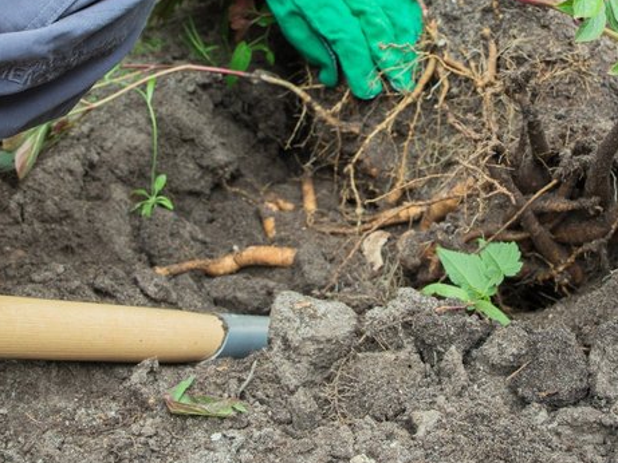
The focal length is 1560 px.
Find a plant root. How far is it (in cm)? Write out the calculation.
Location: (233, 261)
Endpoints: (153, 269), (296, 252)
Span in the image = sqrt((296 - 153)**2 + (269 - 252)**2) = 144 px
Real span ~ 10.3 cm
Distance from the camera = focal length * real span / span in the image = 1560 * 10.3 / 144 = 111.6 cm
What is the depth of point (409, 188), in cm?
113.4
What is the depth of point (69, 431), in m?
0.94
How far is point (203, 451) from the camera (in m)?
0.92
